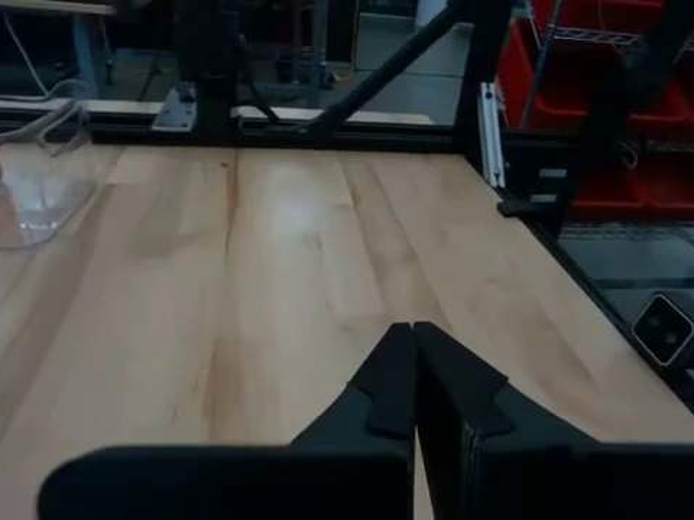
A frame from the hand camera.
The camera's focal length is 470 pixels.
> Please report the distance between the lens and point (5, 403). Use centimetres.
It's roughly 29.0 cm from the lens.
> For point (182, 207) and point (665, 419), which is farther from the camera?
That would be point (182, 207).
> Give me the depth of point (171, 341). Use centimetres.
34.5 cm from the camera.
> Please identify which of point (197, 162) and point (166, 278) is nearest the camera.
Point (166, 278), by the look of it.
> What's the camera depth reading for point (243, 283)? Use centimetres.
Looks like 40.7 cm.
